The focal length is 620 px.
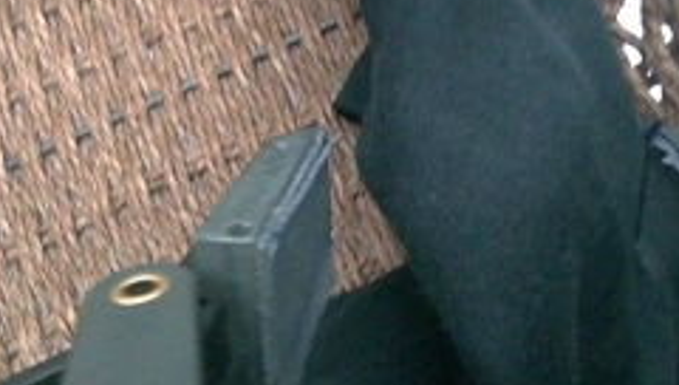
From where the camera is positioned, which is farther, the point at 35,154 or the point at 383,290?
the point at 35,154

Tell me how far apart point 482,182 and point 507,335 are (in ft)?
0.074

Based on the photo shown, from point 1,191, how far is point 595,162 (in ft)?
0.609

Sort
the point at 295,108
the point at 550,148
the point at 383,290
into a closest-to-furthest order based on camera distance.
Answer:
the point at 550,148, the point at 383,290, the point at 295,108

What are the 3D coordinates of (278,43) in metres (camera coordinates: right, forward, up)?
(-0.020, 0.205, 0.050)

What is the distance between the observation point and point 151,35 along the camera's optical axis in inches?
8.37

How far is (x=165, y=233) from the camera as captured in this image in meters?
0.197

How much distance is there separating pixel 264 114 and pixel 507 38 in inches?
4.46

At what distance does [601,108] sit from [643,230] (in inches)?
0.81

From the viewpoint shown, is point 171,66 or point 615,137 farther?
point 171,66

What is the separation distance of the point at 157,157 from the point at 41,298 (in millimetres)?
52

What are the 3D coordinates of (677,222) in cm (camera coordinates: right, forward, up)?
(4.8, 8.3, -0.4)

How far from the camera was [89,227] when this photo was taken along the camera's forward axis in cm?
20.1

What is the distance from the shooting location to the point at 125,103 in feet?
0.682

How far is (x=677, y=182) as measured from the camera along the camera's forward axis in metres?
0.082

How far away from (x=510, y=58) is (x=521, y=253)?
36 millimetres

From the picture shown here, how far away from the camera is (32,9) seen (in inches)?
8.63

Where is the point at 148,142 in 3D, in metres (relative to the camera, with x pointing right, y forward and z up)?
(-0.059, 0.204, 0.016)

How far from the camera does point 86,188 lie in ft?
0.668

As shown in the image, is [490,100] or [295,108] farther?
[295,108]

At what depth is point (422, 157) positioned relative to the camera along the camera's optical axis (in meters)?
0.091

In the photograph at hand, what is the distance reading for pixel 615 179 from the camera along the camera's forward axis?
0.091m

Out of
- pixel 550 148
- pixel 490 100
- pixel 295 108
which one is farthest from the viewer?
pixel 295 108
